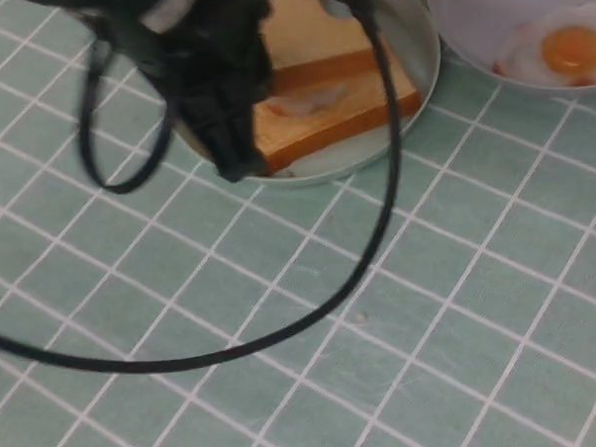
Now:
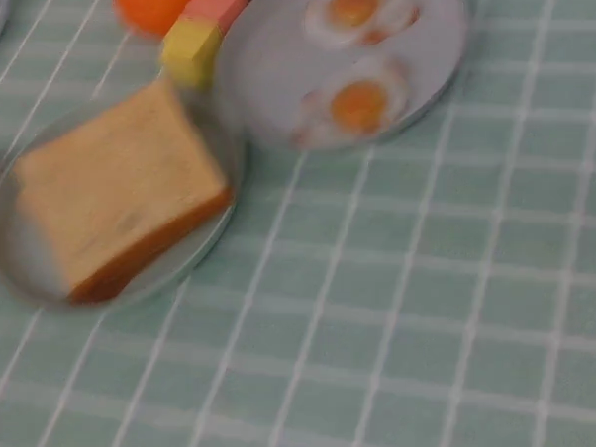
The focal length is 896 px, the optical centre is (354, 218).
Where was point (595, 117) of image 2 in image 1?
out of view
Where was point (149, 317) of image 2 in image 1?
[303, 206]
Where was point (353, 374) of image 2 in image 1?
[501, 329]
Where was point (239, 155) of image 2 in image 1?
[435, 68]
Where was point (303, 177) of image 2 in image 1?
[495, 110]
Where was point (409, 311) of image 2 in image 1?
[575, 282]
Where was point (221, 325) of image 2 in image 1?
[374, 237]
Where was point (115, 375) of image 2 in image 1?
[257, 253]
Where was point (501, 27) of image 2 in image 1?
out of view
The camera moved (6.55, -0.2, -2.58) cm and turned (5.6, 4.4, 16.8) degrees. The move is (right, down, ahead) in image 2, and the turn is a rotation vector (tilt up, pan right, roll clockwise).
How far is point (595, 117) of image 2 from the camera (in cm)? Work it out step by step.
Match in image 1: out of view, so can't triangulate
Estimated depth ≈ 57.6 cm
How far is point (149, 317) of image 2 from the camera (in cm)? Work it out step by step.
Match in image 1: (303, 206)
Lens distortion: small
Without the rotation = (303, 206) rotated by (-5.6, -4.4, -16.8) degrees = (246, 318)
Parallax in x = 246 - 149 = 97 px
Pixels from centre = 246 - 354 = -108 px
Depth = (focal length × move right - pixels from centre × move ahead) / parallax = (896 × 6.55 - (-108) × (-2.58)) / 97 = (5868.8 - 278.64) / 97 = 5590.16 / 97 = 57.6 cm
